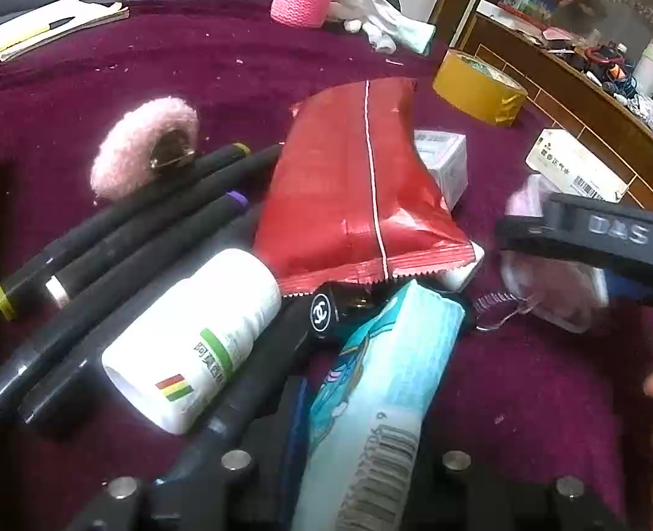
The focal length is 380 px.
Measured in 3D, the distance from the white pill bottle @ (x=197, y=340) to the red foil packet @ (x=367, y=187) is 3.2 in.
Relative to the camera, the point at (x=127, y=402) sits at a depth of 4.2 in.
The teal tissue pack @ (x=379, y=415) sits 3.3 in from the camera.
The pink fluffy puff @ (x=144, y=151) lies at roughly 5.6 in from the camera.
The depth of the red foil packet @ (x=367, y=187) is 5.4 in.
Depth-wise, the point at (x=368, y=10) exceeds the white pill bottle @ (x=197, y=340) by 14.4 in.
